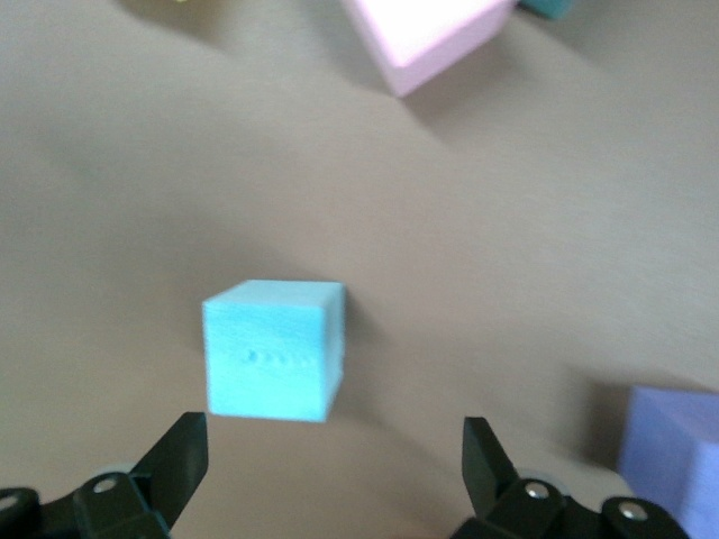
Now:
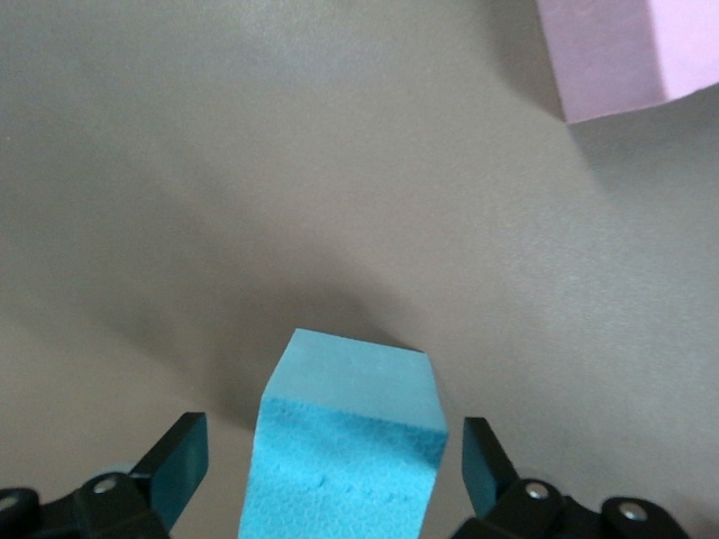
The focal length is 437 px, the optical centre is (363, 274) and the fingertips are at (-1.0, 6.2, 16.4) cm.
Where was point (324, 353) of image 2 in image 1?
[260, 287]
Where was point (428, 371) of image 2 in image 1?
[335, 289]
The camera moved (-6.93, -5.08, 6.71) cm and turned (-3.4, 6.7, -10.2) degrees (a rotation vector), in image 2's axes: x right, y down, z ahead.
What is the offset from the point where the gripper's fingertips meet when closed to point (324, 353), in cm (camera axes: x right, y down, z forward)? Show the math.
Same point in image 1: (260, 287)
Lens distortion: small
With the camera's turn undone = (260, 287) rotated by (3.4, -6.7, 10.2) degrees = (206, 237)
Shift in x = 206 - 324 = -118 px
Pixels from centre = 206 - 363 = -157 px
Depth = (focal length × move right - pixels from centre × move ahead) / shift = (437 × (-6.93) - (-157) × 6.71) / (-118) = (-3028.41 - (-1053.47)) / (-118) = -1974.94 / (-118) = 16.7 cm
Right of the camera = (x - centre x) × depth / focal length = (324 - 363) × 16.7 / 437 = -1.5 cm
Down from the camera = (y - centre y) × depth / focal length = (353 - 274) × 16.7 / 437 = 3.0 cm
Offset = (right, down, depth) - fingertips = (-1.5, 3.0, 16.7) - (-1.0, 6.2, 16.4) = (-0.5, -3.2, 0.3) cm
Between the fingers? no
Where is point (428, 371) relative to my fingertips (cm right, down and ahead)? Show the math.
Same point in image 1: (335, 289)
Lens distortion: small
With the camera's turn undone = (335, 289) rotated by (3.4, -6.7, 10.2) degrees = (283, 253)
Shift in x = 283 - 428 = -145 px
Pixels from centre = 283 - 363 = -80 px
Depth = (focal length × move right - pixels from centre × move ahead) / shift = (437 × (-6.93) - (-80) × 6.71) / (-145) = (-3028.41 - (-536.8)) / (-145) = -2491.61 / (-145) = 17.2 cm
Right of the camera = (x - centre x) × depth / focal length = (428 - 363) × 17.2 / 437 = 2.6 cm
Down from the camera = (y - centre y) × depth / focal length = (371 - 274) × 17.2 / 437 = 3.8 cm
Offset = (right, down, depth) - fingertips = (2.6, 3.8, 17.2) - (-1.0, 6.2, 16.4) = (3.6, -2.4, 0.8) cm
Between the fingers? no
